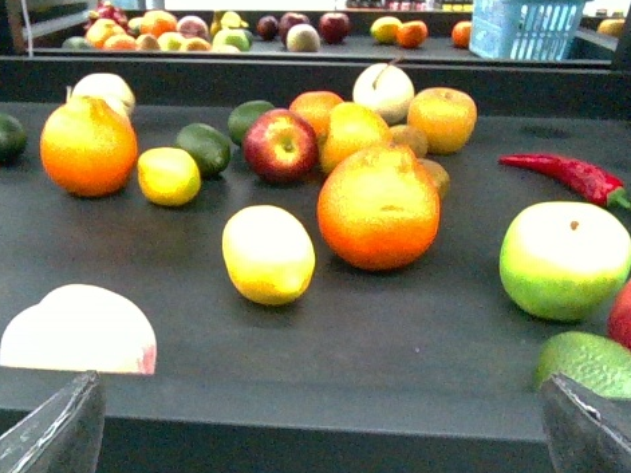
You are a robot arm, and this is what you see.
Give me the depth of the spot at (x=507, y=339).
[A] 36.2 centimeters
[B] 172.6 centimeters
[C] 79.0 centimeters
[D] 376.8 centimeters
[A]
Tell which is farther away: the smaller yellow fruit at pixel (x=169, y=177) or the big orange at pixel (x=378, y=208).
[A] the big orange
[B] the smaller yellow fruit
[B]
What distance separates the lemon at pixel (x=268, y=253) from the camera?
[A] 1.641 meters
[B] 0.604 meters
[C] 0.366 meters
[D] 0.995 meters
[C]
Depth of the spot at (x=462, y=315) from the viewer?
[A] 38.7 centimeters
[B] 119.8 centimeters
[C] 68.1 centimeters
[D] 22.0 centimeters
[A]
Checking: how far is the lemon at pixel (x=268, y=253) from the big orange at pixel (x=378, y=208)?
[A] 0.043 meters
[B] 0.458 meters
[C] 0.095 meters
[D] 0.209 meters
[C]
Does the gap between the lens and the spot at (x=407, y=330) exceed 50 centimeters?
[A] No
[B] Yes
[A]
